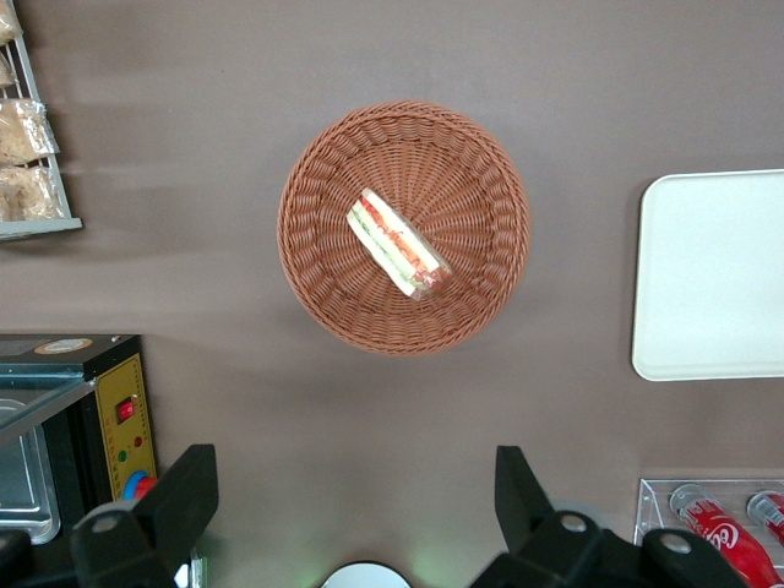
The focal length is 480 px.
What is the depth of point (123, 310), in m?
0.65
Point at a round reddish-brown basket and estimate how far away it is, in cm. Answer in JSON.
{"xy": [319, 281], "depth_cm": 59.6}
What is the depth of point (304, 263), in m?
0.58
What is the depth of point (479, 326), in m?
0.57
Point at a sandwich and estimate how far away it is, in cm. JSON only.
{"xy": [395, 244], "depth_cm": 51.3}
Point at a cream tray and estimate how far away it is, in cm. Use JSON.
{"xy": [717, 276], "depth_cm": 60.0}
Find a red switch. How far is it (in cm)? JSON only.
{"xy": [124, 409], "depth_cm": 61.1}
